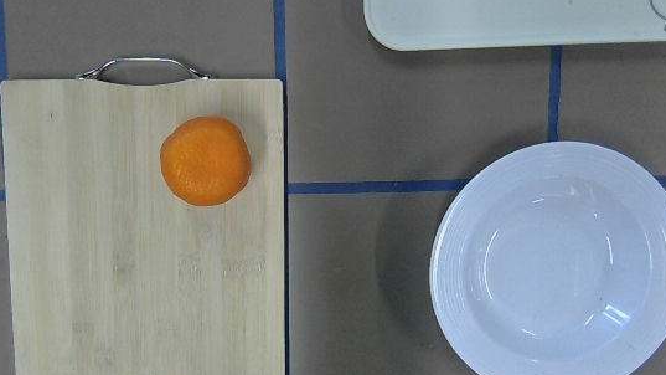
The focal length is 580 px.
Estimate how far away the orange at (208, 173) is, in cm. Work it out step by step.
Physical size ≈ 6.9 cm
Endpoints: (191, 119), (219, 204)
Size in the image = √((219 - 191)² + (204 - 119)²) = 89 px
Depth = focal length · physical size / size in the image = 580 · 6.9 / 89 = 45.0 cm
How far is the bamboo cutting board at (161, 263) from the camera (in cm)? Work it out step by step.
Physical size ≈ 24.0 cm
Endpoints: (10, 265), (283, 263)
Size in the image = √((283 - 10)² + (265 - 263)²) = 273 px
Depth = focal length · physical size / size in the image = 580 · 24.0 / 273 = 51.0 cm
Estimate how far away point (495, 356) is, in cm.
50.2
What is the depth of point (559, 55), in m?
0.501
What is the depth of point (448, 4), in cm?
49.3
